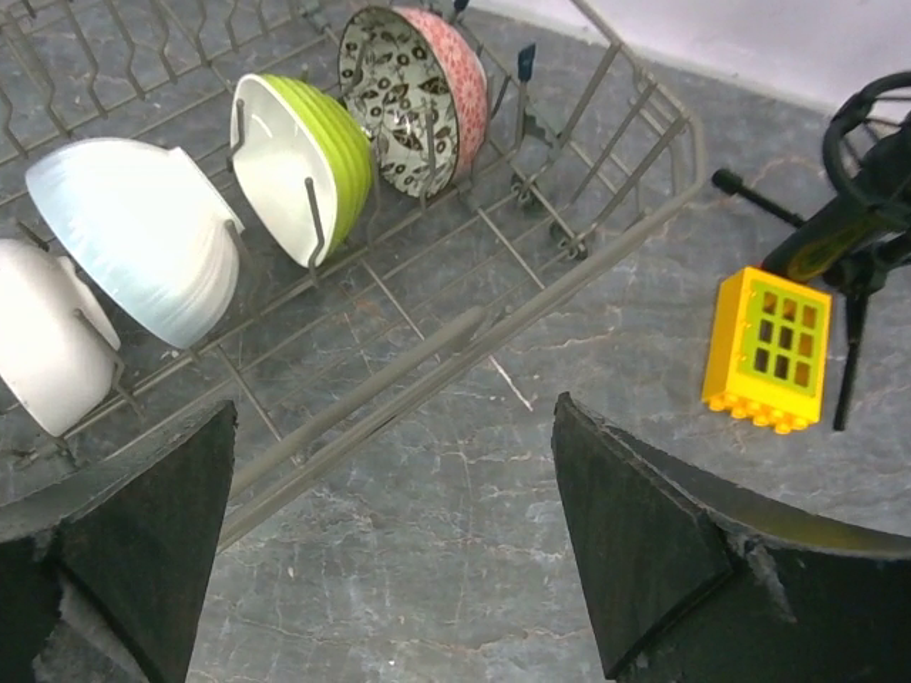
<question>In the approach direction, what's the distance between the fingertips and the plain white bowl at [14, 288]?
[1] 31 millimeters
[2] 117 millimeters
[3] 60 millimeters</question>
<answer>2</answer>
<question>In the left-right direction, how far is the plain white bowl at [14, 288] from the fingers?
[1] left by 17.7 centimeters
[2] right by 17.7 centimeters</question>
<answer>1</answer>
